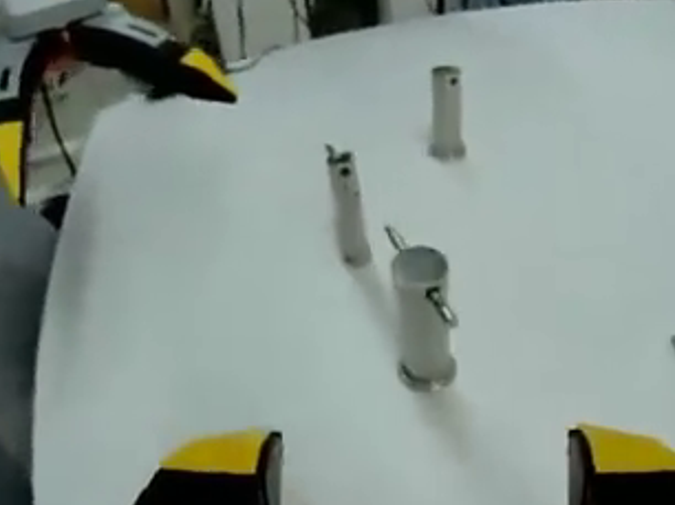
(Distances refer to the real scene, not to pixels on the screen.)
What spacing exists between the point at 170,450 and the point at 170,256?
0.136 meters

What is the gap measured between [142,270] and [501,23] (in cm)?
57.5

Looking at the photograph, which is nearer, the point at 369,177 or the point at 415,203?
the point at 415,203

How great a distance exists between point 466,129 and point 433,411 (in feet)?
0.795

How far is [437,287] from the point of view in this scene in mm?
150

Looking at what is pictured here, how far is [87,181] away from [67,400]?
248 millimetres

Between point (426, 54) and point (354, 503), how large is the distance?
18.80 inches

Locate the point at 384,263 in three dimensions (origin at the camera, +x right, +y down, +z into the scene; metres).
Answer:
(0.026, 0.006, 0.252)

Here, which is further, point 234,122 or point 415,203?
point 234,122

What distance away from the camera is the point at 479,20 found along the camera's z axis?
23.33 inches

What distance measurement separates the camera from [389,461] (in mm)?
168

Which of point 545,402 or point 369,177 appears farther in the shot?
point 369,177

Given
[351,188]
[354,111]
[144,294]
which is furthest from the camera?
[354,111]

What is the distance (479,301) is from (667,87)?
36.8 centimetres

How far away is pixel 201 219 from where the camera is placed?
312 mm

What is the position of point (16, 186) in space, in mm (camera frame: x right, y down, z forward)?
(-154, -28, 182)

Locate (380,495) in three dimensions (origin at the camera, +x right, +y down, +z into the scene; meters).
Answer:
(0.013, 0.091, 0.159)

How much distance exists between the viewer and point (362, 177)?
1.045 feet

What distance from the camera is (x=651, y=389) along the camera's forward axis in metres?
0.162

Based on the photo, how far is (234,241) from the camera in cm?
28.9

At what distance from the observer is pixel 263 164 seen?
13.98 inches

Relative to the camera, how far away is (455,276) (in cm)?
23.5

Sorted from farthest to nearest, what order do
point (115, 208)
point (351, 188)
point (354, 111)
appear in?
1. point (354, 111)
2. point (115, 208)
3. point (351, 188)
